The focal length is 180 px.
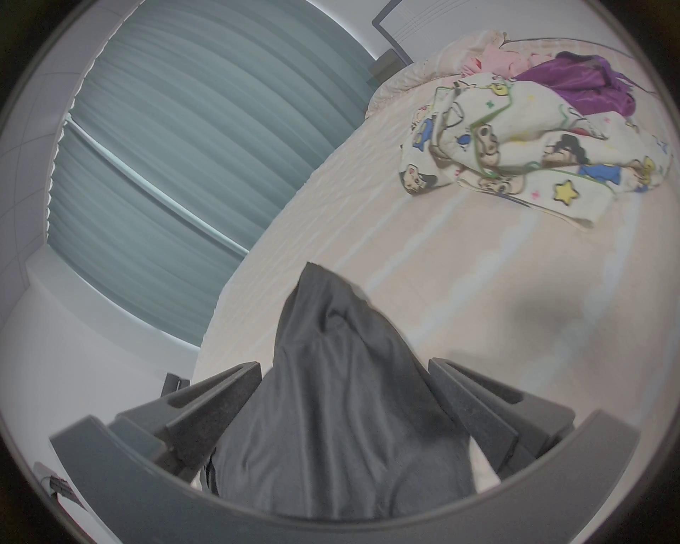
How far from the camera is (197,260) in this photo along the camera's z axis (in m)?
1.345

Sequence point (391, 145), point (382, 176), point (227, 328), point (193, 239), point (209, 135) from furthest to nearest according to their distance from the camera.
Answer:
1. point (193, 239)
2. point (209, 135)
3. point (227, 328)
4. point (391, 145)
5. point (382, 176)

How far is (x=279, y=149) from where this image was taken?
108.5cm

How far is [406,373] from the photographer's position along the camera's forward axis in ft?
0.368

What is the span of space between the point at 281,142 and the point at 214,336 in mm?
1236

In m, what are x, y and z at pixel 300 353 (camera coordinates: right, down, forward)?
(-0.043, 0.091, 0.192)

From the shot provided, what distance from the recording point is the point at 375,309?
174mm

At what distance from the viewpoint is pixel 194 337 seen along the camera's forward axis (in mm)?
1801

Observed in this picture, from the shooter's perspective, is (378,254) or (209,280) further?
(209,280)

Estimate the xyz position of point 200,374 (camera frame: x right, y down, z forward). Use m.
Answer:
(-0.586, 0.427, 0.593)

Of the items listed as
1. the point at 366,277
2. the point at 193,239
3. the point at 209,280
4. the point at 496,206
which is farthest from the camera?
the point at 209,280

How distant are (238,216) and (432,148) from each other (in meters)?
1.432

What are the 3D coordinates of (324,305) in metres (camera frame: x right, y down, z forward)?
(-0.017, 0.038, 0.205)

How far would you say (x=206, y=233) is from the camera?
124.9 centimetres

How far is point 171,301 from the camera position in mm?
1471

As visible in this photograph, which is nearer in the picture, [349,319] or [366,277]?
[349,319]

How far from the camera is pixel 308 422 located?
0.137 m

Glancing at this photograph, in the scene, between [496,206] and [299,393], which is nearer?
[496,206]

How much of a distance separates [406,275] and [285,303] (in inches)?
7.45

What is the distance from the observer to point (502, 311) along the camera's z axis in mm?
94

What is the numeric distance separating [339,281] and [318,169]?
898mm

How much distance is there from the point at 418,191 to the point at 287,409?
294 mm

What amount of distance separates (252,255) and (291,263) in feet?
2.077
